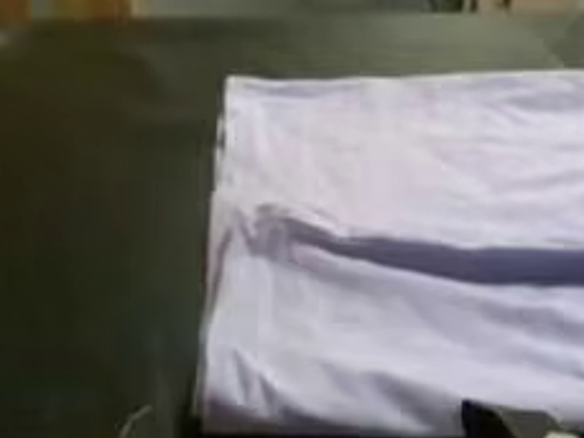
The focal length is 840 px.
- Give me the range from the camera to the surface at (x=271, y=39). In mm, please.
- 593 millimetres
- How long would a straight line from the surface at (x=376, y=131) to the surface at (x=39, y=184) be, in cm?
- 18.2 centimetres
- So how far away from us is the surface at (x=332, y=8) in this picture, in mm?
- 3181 millimetres
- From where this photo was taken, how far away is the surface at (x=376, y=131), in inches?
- 18.2 inches
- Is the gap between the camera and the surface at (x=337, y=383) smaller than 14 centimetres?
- nope
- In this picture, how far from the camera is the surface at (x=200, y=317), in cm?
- 33.5 centimetres
